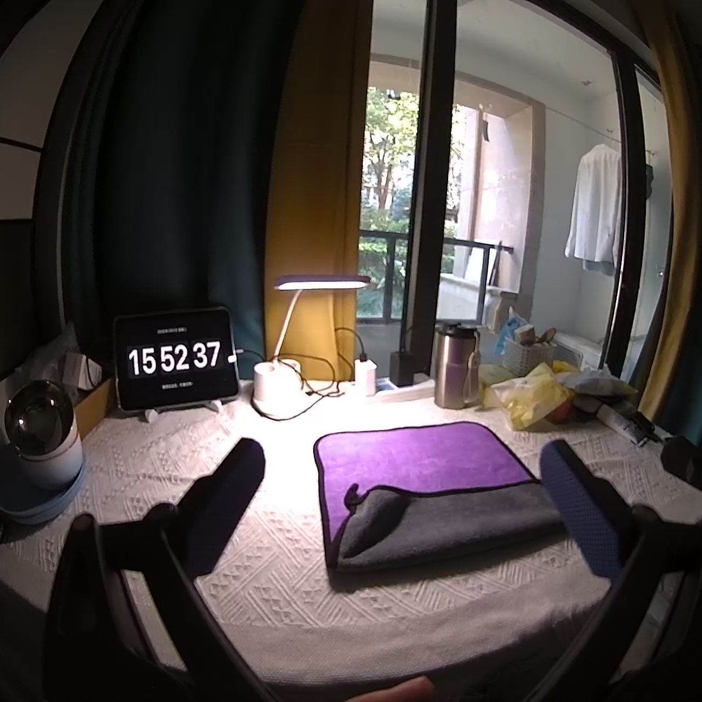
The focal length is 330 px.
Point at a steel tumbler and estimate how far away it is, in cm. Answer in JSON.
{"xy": [453, 365], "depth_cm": 61.1}
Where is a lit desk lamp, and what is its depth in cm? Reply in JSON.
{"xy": [277, 385], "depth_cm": 57.8}
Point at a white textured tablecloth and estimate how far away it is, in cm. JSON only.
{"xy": [175, 459], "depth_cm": 38.2}
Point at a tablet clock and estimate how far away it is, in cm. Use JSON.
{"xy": [175, 359], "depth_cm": 51.1}
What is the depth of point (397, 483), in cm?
41.4
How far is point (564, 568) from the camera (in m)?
0.268
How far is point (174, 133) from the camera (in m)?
0.412
